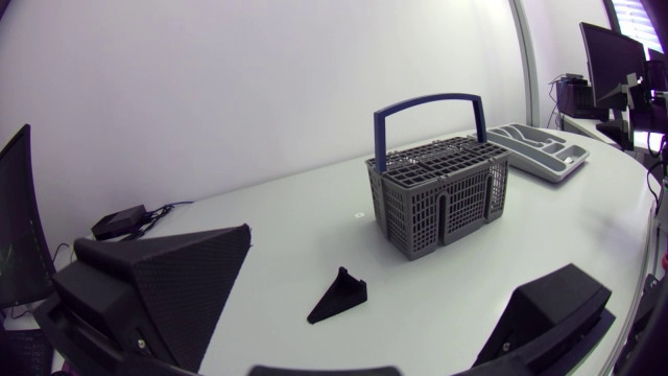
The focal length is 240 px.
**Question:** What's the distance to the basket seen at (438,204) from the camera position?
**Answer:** 28.8 cm

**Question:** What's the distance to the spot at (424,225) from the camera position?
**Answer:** 29.5 cm

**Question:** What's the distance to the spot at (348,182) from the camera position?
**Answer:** 64.8 cm

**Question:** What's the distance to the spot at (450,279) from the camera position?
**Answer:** 25.6 cm

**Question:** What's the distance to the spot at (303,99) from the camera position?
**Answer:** 76.3 cm

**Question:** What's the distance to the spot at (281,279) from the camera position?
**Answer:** 33.3 cm

